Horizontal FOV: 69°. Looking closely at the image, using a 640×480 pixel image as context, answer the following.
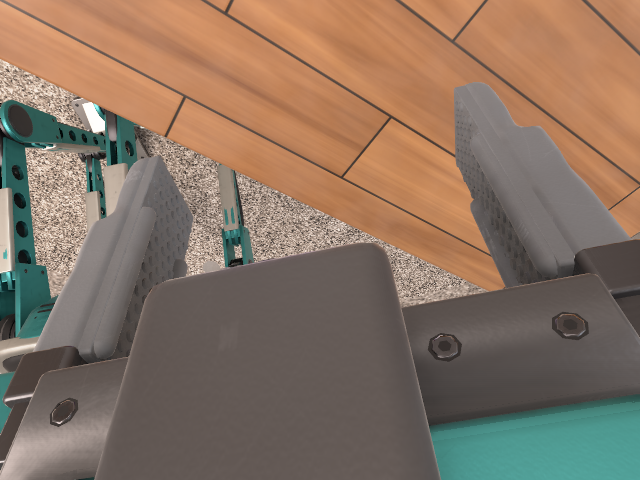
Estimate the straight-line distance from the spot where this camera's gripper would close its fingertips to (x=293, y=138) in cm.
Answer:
29.3

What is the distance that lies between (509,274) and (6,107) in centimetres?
90.6

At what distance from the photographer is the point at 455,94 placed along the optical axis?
14.0 centimetres

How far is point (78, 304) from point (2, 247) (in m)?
0.776

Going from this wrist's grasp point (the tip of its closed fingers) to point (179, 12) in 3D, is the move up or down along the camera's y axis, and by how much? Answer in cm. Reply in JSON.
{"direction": "up", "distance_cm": 14.8}

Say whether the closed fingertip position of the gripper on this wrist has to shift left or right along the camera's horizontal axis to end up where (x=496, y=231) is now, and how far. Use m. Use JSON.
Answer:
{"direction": "right", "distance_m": 0.050}

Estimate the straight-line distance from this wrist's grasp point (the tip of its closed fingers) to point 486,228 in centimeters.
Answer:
6.1

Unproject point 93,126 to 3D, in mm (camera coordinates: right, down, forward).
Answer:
(-582, -292, 1197)

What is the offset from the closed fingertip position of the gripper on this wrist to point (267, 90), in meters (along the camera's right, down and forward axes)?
(-0.043, -0.103, 0.250)

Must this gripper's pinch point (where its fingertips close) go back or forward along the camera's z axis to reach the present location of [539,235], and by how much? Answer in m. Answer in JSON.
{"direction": "back", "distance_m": 0.063}

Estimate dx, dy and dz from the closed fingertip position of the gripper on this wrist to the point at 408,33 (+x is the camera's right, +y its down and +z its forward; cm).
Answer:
(7.5, -14.1, 22.3)

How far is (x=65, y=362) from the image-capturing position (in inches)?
3.71

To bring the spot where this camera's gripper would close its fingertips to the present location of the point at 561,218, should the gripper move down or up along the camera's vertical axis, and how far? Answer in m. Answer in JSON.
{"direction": "down", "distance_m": 0.023}

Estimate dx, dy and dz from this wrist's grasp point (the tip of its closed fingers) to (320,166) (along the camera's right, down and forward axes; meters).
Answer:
(0.003, -0.046, 0.307)

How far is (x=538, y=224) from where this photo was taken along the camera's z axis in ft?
0.311

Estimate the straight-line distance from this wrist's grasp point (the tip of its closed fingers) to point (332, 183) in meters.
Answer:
0.324

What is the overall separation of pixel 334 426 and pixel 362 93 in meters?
0.401

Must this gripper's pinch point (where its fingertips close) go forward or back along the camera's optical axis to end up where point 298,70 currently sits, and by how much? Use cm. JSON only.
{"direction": "forward", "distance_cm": 23.9}

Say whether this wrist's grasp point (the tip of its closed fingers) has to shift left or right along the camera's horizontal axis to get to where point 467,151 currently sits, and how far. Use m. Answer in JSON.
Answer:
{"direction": "right", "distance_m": 0.047}

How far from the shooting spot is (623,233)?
0.088 metres
